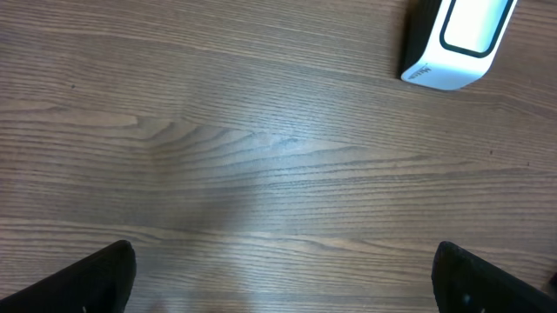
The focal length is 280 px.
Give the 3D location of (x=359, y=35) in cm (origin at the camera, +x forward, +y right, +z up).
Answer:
(37.2, 10.5, 16.1)

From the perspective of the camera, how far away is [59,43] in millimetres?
305

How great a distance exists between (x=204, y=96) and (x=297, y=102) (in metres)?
0.112

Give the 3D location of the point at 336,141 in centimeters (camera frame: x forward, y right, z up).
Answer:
(36.3, 7.2, 2.1)

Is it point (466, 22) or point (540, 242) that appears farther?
point (540, 242)

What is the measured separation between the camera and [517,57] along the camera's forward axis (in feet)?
1.375

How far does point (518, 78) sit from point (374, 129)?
9.85 inches

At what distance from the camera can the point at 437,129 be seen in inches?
15.40

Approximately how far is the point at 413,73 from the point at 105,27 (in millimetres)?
370

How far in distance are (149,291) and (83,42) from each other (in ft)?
0.947

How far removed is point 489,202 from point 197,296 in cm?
42.0

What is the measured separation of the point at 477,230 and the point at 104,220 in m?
0.487

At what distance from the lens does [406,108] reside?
38.3 cm

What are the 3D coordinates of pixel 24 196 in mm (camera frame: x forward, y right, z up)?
(296, -271, -42)

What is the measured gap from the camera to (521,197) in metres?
0.417

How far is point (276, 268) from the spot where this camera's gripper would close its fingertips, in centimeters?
27.1

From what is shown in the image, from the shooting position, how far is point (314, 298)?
35.5 centimetres

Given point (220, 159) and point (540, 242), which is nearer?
point (220, 159)

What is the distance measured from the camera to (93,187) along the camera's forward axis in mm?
309

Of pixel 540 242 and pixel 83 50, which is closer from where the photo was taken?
pixel 83 50

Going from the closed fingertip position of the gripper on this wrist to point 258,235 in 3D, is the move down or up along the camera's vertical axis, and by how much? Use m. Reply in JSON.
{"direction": "down", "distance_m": 0.061}

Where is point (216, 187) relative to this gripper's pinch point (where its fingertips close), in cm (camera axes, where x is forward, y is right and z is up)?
(23.9, -7.5, -0.2)

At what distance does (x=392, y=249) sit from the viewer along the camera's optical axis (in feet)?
1.233

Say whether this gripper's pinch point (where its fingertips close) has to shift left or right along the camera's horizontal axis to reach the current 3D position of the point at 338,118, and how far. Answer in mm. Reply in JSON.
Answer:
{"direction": "right", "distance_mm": 75}

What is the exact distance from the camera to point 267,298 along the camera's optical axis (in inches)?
13.51
